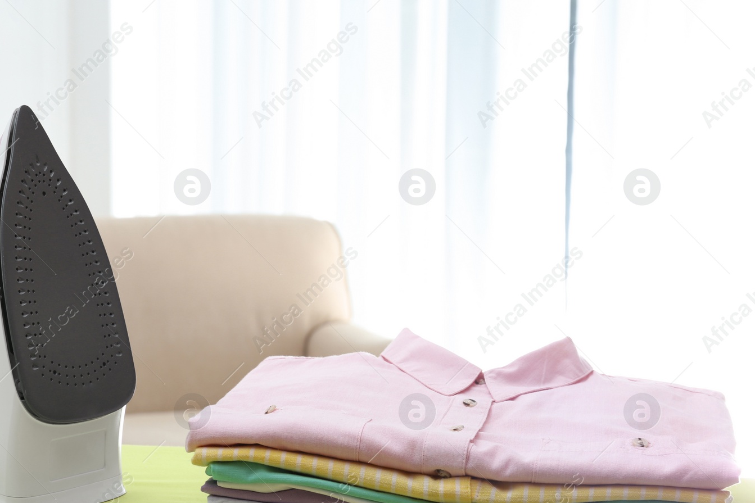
Query: Tell me the distance from the viewpoint to the white iron body. Use inches. Return JSON.
Result: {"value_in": 28.2}
Query: Taking 20 inches as the threshold, is the folded yellow striped shirt at pixel x=452, y=485 beyond it from the camera? Return JSON.
Result: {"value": true}
Query: Measure how far the stack of folded clothes at pixel x=470, y=464 and the white iron body at pixel x=8, y=425 are from each other. Use inches. Return JSON.
Result: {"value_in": 12.5}
Query: Need the farther of point x=598, y=464 and point x=58, y=374 from the camera. Return JSON.
Result: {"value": "point x=58, y=374"}
Query: What's the camera's distance to the folded pink garment at pixel x=479, y=419? Use inches. Return JSON.
Result: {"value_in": 28.1}
Query: Could you check if the stack of folded clothes is closer to the camera than 60 inches? Return JSON.
Result: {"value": true}
Query: camera to point x=588, y=458 distance pls
Use inches. Return JSON.
Result: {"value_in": 24.8}
